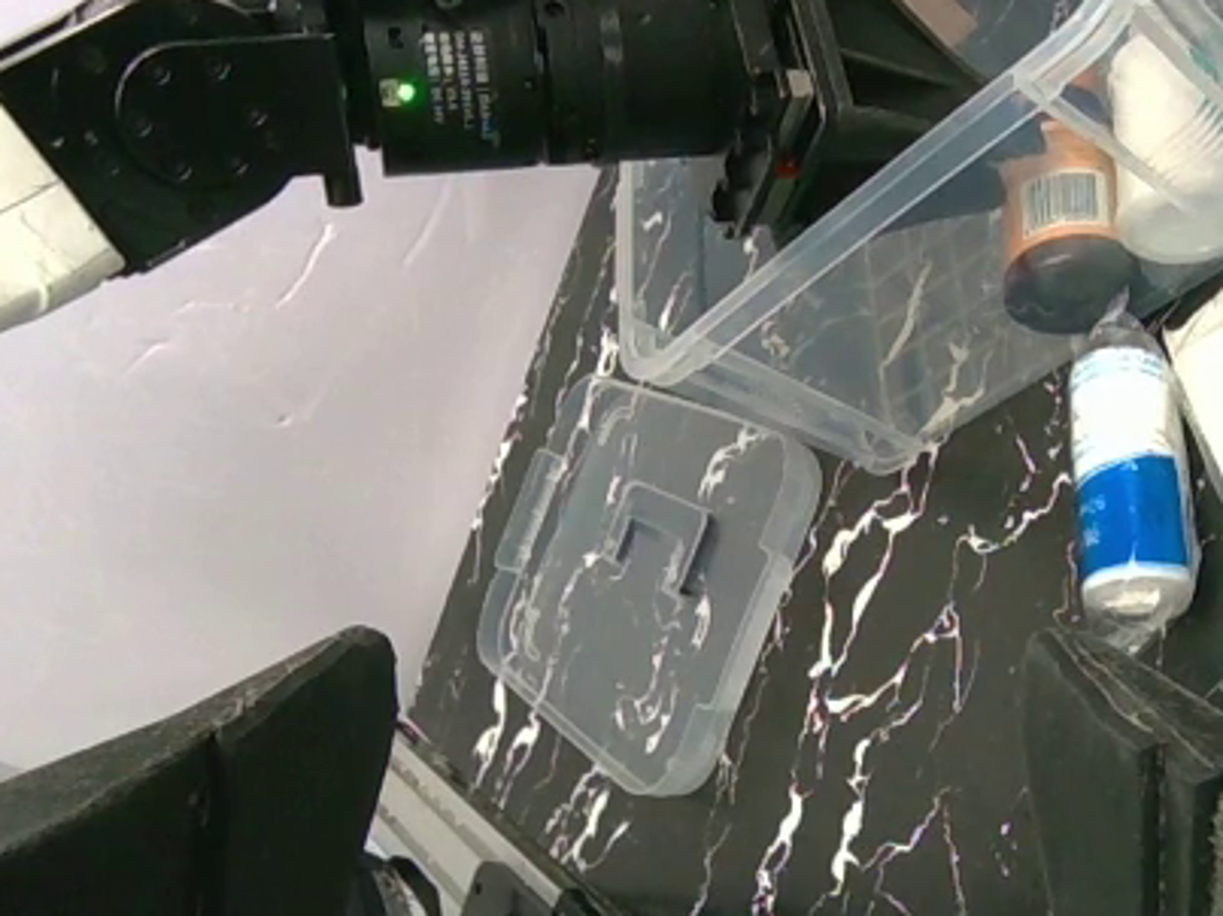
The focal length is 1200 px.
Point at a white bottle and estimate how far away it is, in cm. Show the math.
Location: (1127, 444)
Edges: (1124, 316), (1142, 643)
Span in the image = √((1142 − 1124)² + (643 − 316)²) = 327 px
Actual span ≈ 10.4 cm
Depth = focal length × actual span / span in the image = 1200 × 10.4 / 327 = 38.2 cm
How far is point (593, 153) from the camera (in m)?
0.361
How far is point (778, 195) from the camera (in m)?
0.370
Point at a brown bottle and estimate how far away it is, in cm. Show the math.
Location: (1066, 265)
Edges: (1005, 228), (1111, 224)
Span in the image = √((1111 − 1005)² + (228 − 224)²) = 106 px
Actual span ≈ 3.2 cm
Depth = focal length × actual span / span in the image = 1200 × 3.2 / 106 = 36.2 cm
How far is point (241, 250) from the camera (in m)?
0.702
